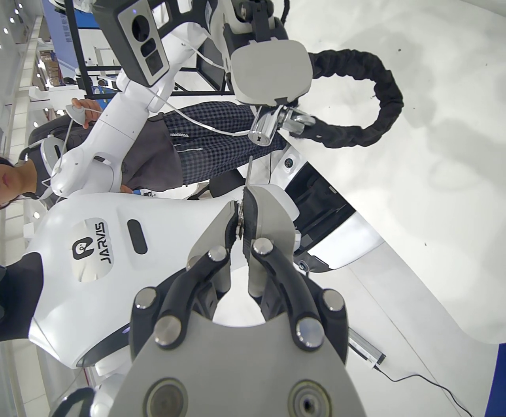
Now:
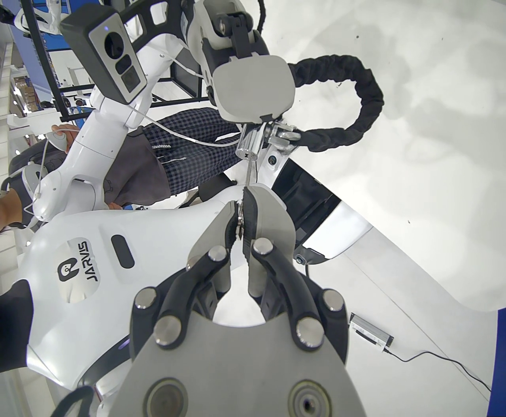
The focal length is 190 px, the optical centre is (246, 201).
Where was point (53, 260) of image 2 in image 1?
[69, 237]
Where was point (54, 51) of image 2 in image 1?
[83, 29]
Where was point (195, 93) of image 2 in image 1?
[219, 86]
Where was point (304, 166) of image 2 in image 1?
[321, 172]
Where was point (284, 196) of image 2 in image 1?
[296, 200]
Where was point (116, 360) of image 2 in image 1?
[118, 343]
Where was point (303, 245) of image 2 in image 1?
[308, 251]
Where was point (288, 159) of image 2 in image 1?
[306, 163]
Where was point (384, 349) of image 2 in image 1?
[374, 366]
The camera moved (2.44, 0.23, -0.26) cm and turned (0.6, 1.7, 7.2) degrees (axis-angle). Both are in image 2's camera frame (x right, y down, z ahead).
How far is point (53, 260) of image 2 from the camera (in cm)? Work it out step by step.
Same point in image 1: (69, 237)
Lens distortion: too large to triangulate
Estimated depth ≈ 28.9 cm
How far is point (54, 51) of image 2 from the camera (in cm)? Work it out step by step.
Same point in image 1: (83, 29)
Lens distortion: too large to triangulate
Estimated depth ≈ 390.2 cm
